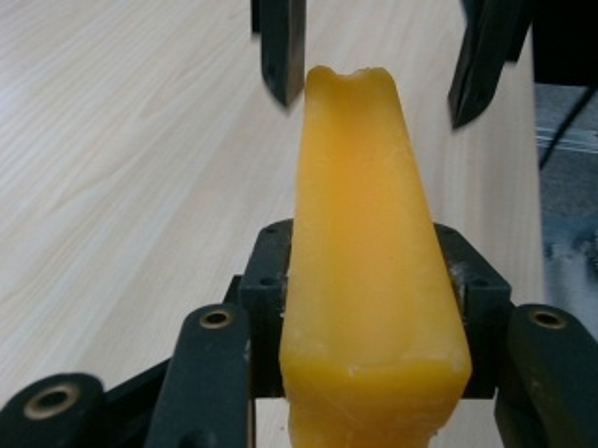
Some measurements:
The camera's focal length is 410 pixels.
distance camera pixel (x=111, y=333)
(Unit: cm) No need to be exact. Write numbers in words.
seventeen centimetres
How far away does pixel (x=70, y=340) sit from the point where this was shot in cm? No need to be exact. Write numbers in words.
seventeen centimetres
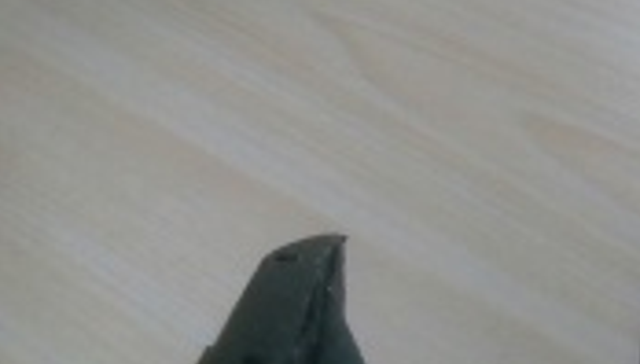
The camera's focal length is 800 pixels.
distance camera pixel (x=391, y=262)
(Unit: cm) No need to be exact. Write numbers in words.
twenty centimetres
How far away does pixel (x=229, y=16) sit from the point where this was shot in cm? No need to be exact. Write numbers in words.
twenty-seven centimetres
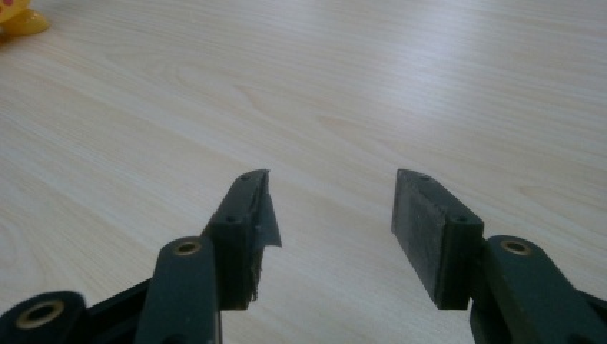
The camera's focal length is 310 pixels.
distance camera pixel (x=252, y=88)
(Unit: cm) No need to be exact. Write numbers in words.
twenty-five centimetres
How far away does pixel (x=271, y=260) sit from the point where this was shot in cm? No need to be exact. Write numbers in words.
seventeen centimetres
